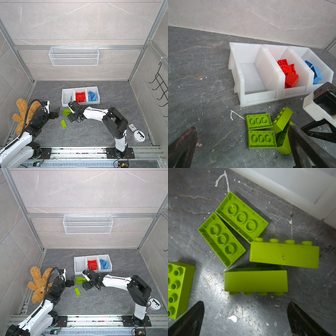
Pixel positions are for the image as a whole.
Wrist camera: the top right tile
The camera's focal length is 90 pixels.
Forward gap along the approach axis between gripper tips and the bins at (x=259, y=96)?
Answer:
approximately 140 millimeters
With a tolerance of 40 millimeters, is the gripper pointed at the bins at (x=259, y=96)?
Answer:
no
